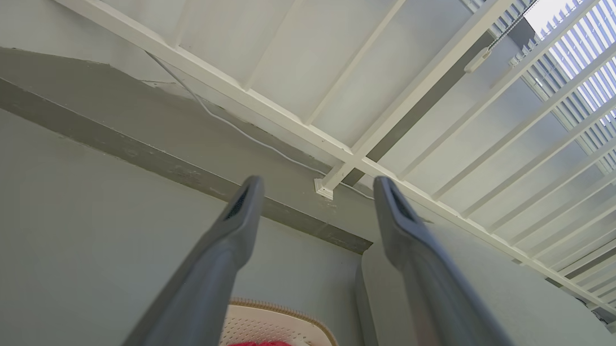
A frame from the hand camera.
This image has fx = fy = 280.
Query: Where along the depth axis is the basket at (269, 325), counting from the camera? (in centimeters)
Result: I'd say 48.9 centimeters.
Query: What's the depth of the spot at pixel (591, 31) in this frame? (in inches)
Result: Roughly 28.8 inches.
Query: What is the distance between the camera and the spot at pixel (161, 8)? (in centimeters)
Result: Approximately 70.9 centimeters.
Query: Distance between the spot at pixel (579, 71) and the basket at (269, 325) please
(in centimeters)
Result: I get 112.3 centimeters.
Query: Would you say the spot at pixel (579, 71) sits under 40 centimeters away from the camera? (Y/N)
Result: N.
